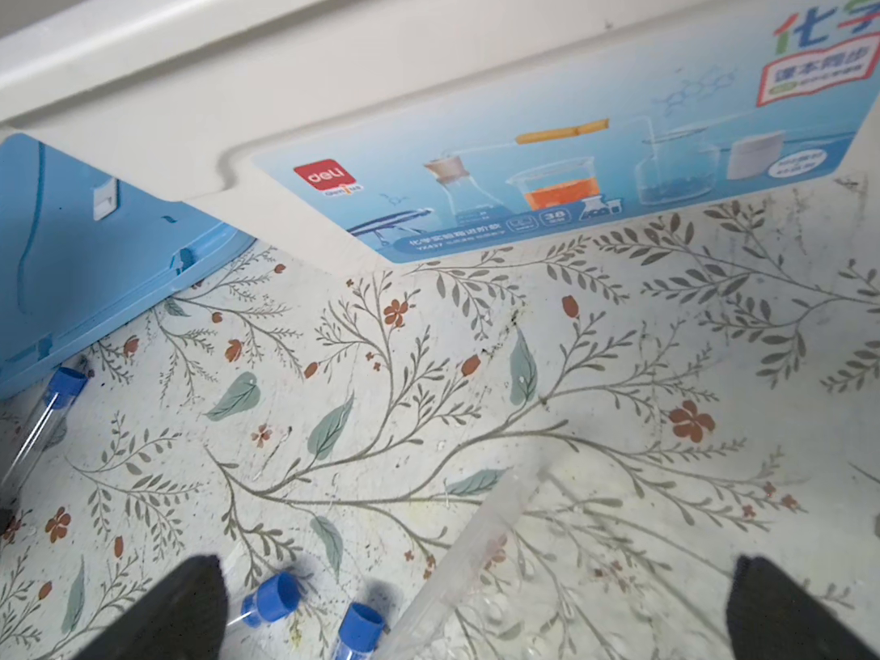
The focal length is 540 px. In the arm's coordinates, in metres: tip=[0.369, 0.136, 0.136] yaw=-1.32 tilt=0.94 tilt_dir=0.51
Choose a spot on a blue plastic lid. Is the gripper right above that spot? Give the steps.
Blue plastic lid: pixel (277, 598)
Going straight down, the gripper lands at: (582, 561)
Error right in the picture ~ -0.124 m
Error up in the picture ~ -0.013 m
Picture right, in the arm's axes = (cos(yaw), sin(yaw)) = (cos(-1.32), sin(-1.32)) = (0.248, -0.969)
Picture up, in the arm's axes = (-sin(yaw), cos(yaw)) = (0.969, 0.248)
Move = error right * picture right + error up * picture up = -0.124 * (0.248, -0.969) + (-0.013) * (0.969, 0.248) = (-0.043, 0.117) m
Goal = tip + move = (0.369, 0.136) + (-0.043, 0.117) = (0.326, 0.253) m
Distance to move = sqrt((-0.043)**2 + 0.117**2) = 0.125 m
Lined up (within 0.02 m)? 0.125 >= 0.02, so no
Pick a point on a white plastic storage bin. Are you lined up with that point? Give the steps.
White plastic storage bin: pixel (406, 31)
Going straight down, the gripper lands at: (582, 561)
Error right in the picture ~ -0.007 m
Error up in the picture ~ 0.103 m
Picture right, in the arm's axes = (cos(yaw), sin(yaw)) = (cos(-1.32), sin(-1.32)) = (0.248, -0.969)
Picture up, in the arm's axes = (-sin(yaw), cos(yaw)) = (0.969, 0.248)
Move = error right * picture right + error up * picture up = -0.007 * (0.248, -0.969) + 0.103 * (0.969, 0.248) = (0.098, 0.032) m
Goal = tip + move = (0.369, 0.136) + (0.098, 0.032) = (0.467, 0.168) m
Distance to move = sqrt(0.098**2 + 0.032**2) = 0.103 m
Lined up (within 0.02 m)? 0.103 >= 0.02, so no
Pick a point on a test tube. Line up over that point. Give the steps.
Test tube: pixel (61, 392)
Going straight down, the gripper lands at: (582, 561)
Error right in the picture ~ -0.294 m
Error up in the picture ~ 0.082 m
Picture right, in the arm's axes = (cos(yaw), sin(yaw)) = (cos(-1.32), sin(-1.32)) = (0.248, -0.969)
Picture up, in the arm's axes = (-sin(yaw), cos(yaw)) = (0.969, 0.248)
Move = error right * picture right + error up * picture up = -0.294 * (0.248, -0.969) + 0.082 * (0.969, 0.248) = (0.007, 0.305) m
Goal = tip + move = (0.369, 0.136) + (0.007, 0.305) = (0.376, 0.441) m
Distance to move = sqrt(0.007**2 + 0.305**2) = 0.305 m
Lined up before moving (within 0.02 m)? 0.305 >= 0.02, so no
